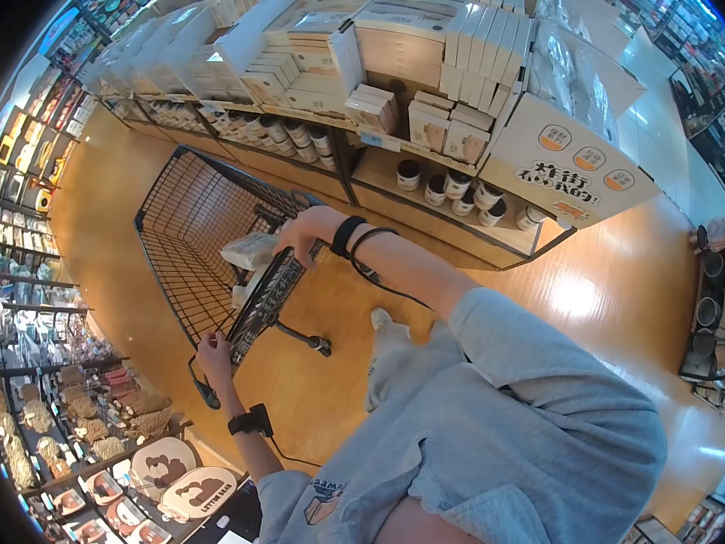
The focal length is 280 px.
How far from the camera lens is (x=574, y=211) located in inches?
25.42

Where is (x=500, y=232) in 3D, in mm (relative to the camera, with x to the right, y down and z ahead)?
(593, -171, 1094)

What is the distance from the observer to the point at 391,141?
0.800 meters

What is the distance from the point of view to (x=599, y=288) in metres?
1.316

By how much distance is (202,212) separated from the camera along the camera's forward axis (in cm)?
123.8

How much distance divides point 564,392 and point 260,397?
6.264ft

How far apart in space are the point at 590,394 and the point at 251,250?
1.037m

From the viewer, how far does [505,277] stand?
1431 mm

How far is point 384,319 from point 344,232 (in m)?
1.073

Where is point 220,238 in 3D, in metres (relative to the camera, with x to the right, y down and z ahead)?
(-0.700, -0.165, 1.245)

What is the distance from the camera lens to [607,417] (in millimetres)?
120

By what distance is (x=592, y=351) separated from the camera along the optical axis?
4.230 feet

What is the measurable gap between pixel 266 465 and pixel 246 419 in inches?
4.17

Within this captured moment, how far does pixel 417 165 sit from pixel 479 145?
425mm

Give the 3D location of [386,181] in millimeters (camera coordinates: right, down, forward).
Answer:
(98, -390, 1162)

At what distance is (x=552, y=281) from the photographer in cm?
139.1

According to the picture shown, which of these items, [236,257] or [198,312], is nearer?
[198,312]

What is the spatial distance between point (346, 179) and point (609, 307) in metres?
1.824

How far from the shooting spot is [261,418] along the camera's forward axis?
487 mm
